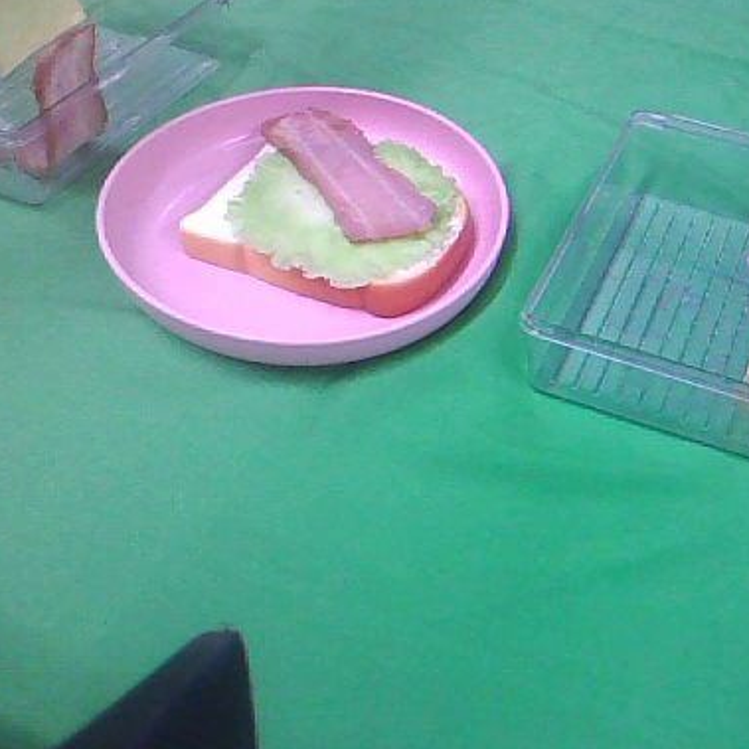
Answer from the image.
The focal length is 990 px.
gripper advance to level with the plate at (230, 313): 379 mm
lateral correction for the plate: left
